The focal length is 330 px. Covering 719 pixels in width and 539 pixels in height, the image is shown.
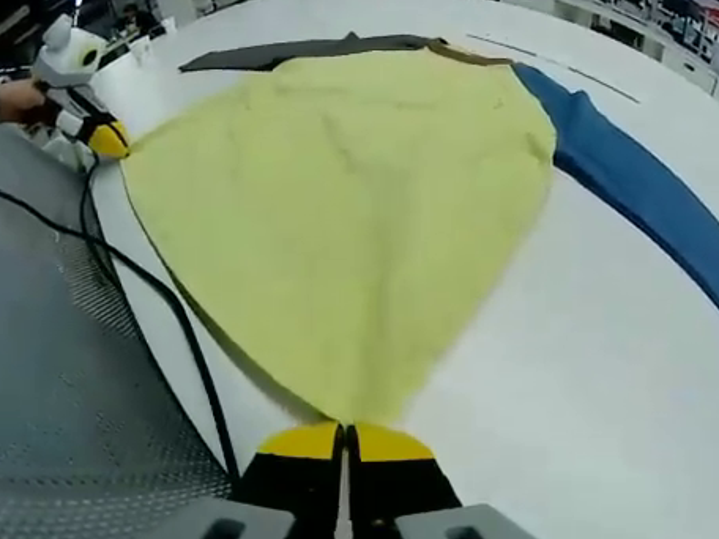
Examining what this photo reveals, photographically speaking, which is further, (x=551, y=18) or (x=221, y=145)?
(x=551, y=18)

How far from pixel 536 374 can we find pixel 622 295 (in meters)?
0.075

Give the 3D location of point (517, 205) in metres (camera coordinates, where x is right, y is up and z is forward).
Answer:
(0.094, 0.037, 0.178)

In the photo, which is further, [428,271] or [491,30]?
[491,30]

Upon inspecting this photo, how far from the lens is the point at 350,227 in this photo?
0.179m

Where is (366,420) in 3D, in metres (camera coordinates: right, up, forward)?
(0.003, -0.058, 0.119)

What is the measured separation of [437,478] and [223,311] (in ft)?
0.411

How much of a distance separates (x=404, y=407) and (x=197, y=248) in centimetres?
14.5

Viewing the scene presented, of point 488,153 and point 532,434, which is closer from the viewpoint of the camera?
point 532,434

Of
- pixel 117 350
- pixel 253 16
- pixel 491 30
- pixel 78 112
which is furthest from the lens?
pixel 253 16

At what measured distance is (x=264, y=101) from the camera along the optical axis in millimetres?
292

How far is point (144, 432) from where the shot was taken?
0.118 meters

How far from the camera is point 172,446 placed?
0.115 meters

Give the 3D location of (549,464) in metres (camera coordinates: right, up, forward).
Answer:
(0.076, -0.076, 0.099)

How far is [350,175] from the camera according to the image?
0.205 m

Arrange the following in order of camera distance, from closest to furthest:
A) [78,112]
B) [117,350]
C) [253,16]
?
[117,350] < [78,112] < [253,16]

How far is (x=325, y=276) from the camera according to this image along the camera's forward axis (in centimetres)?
16.1

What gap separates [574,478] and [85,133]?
46.0 centimetres

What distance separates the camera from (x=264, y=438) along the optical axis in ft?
0.383

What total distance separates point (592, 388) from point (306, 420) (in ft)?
0.409

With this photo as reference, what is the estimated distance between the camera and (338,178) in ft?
0.672

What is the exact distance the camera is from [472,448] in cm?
10.9

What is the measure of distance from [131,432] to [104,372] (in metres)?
0.042
